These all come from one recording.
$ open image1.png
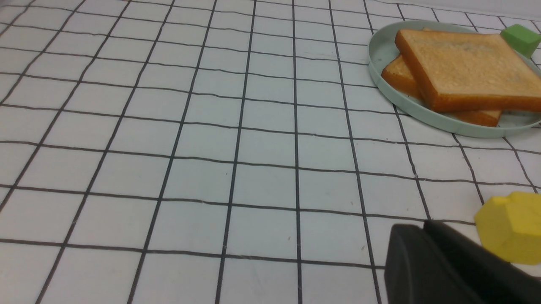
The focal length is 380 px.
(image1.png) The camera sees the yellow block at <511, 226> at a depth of 9.2 in.
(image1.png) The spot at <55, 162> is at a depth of 10.5 in.
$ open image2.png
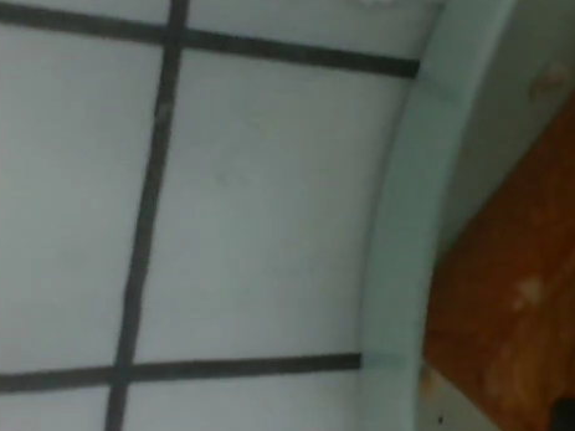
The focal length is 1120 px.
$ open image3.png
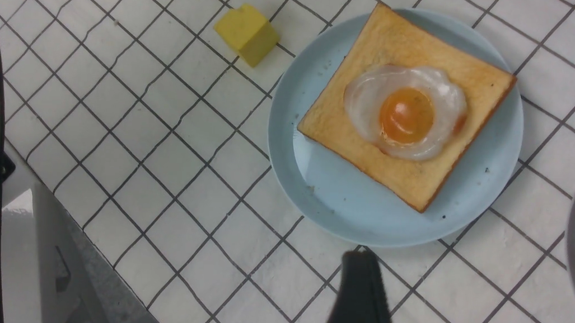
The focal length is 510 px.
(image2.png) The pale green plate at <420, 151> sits 5.8 in from the camera.
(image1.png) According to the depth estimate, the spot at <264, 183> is 10.9 in from the camera.
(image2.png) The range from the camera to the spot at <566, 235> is 5.6 in.
